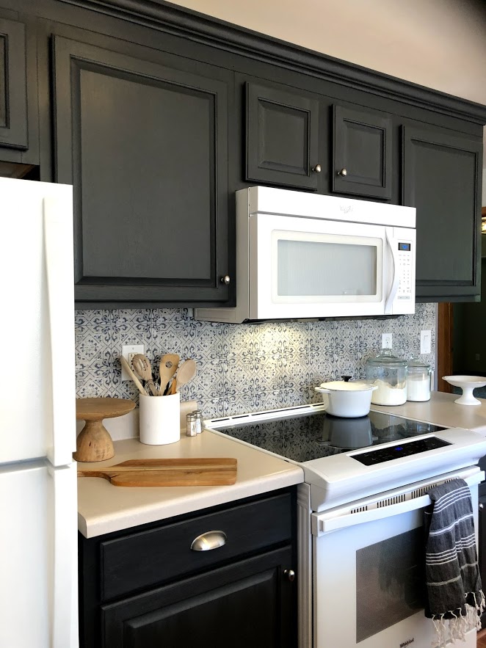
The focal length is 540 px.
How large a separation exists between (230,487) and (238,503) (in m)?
0.08

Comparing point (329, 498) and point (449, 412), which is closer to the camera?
point (329, 498)

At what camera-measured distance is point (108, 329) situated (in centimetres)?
186

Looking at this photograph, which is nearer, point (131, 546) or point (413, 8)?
point (131, 546)

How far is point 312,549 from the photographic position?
157 cm

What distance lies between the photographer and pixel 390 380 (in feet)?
7.98

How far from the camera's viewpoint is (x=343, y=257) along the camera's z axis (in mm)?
1983

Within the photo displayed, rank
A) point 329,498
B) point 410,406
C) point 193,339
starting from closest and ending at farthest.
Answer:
point 329,498 → point 193,339 → point 410,406

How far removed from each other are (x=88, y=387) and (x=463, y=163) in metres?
1.90

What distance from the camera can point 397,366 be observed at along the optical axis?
2.44m

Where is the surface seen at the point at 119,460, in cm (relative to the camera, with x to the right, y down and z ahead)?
(-38, 41, 165)

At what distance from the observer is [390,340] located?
2738 mm

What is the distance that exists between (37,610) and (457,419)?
171 cm

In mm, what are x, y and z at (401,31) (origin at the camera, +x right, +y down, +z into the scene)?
(782, -1448, 2693)

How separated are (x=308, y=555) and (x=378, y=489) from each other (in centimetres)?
30

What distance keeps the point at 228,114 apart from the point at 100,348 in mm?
883

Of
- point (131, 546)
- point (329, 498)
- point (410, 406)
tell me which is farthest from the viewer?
point (410, 406)

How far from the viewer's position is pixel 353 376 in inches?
102

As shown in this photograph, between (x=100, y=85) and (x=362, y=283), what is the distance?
3.69 ft

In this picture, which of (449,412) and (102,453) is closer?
(102,453)

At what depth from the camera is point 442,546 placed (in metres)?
1.78

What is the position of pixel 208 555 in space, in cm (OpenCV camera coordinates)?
(-9, 60, 142)

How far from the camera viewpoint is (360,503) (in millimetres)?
1636
